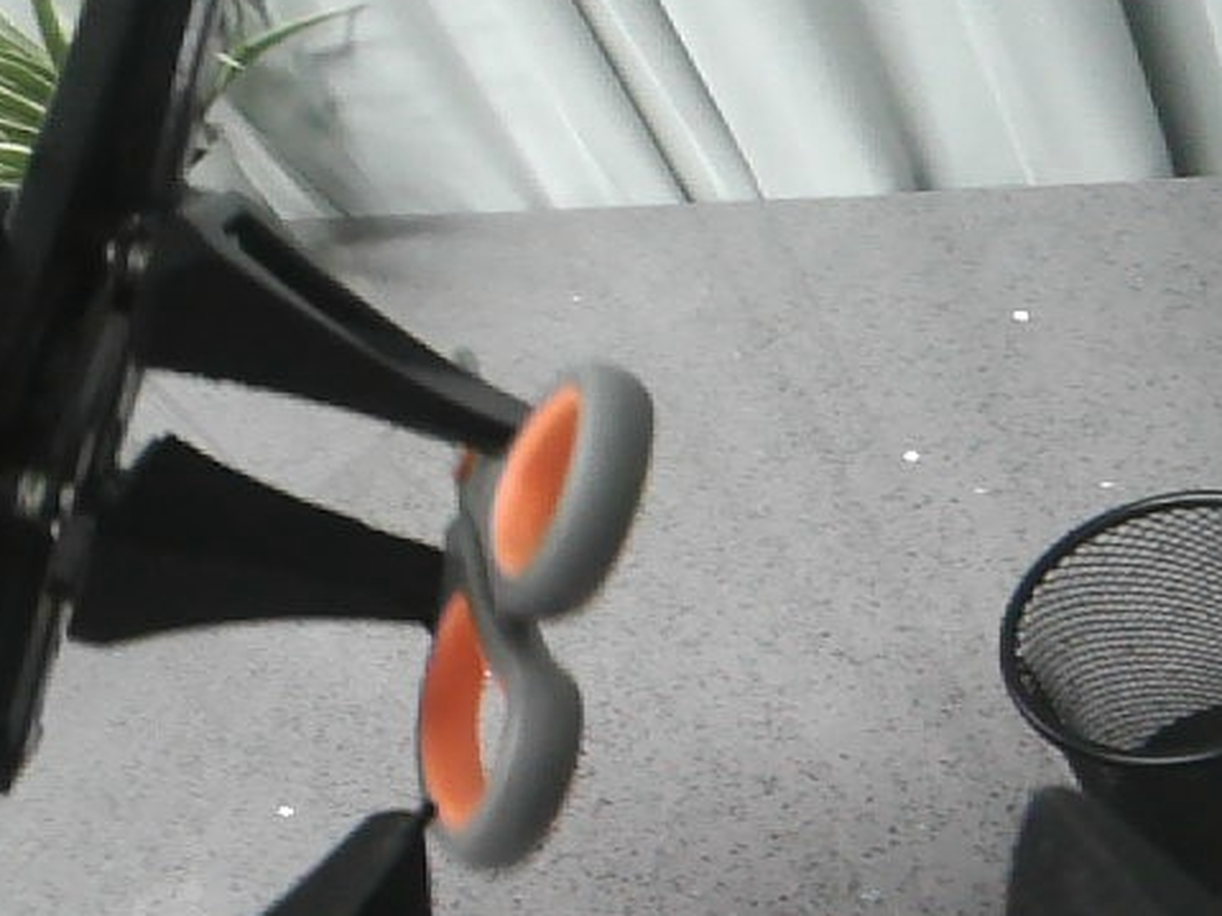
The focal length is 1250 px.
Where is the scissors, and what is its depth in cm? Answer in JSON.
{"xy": [549, 506], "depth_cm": 18.4}
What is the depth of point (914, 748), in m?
0.448
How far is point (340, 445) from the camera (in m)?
0.837
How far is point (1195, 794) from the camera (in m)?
0.301
